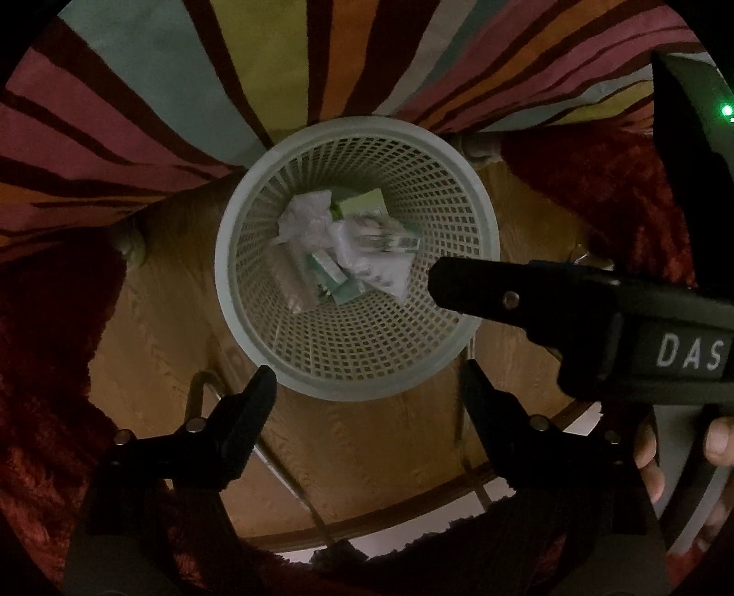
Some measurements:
(1) So how far away from us is point (x=437, y=343) in this picture in mm?
Solution: roughly 283 millimetres
(2) Is point (x=307, y=224) more in the foreground than the wooden floor located at (x=390, y=449)?
Solution: yes
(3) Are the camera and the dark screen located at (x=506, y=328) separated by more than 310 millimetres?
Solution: This photo doesn't show any dark screen.
(4) Relative to the camera, is point (x=244, y=96) farther off than point (x=303, y=359)?
Solution: no
(5) Point to a striped cover.
Solution: (x=184, y=92)
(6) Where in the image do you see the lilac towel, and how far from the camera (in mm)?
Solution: I don't see a lilac towel.
